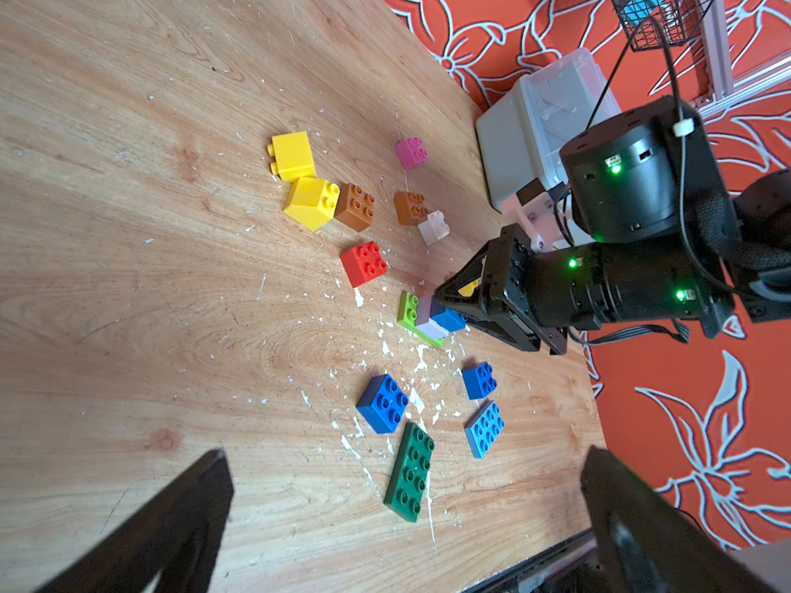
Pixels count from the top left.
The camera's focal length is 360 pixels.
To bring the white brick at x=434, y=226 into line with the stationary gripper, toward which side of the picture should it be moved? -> Left.
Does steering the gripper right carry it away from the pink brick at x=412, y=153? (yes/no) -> No.
